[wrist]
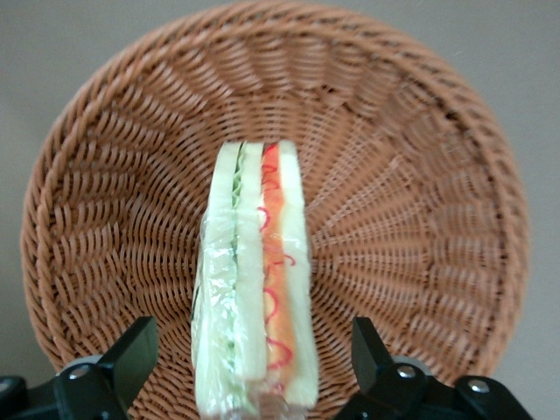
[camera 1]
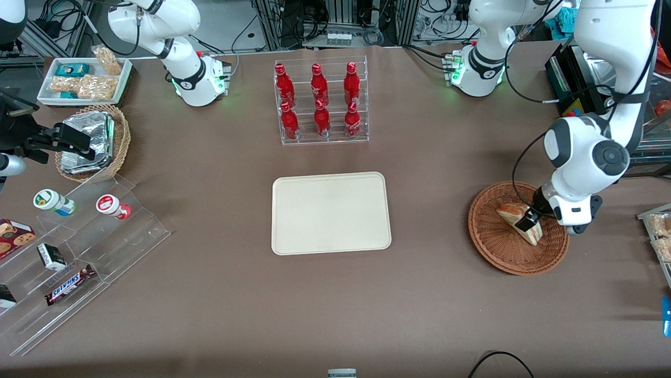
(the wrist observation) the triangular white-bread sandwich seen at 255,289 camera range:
6 inches
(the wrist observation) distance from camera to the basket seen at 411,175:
9 inches
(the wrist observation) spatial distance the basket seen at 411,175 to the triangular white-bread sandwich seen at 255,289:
6 inches
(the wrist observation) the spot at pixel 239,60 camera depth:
8 inches
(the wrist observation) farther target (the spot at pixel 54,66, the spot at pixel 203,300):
the spot at pixel 54,66
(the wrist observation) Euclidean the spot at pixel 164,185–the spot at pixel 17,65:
5 inches
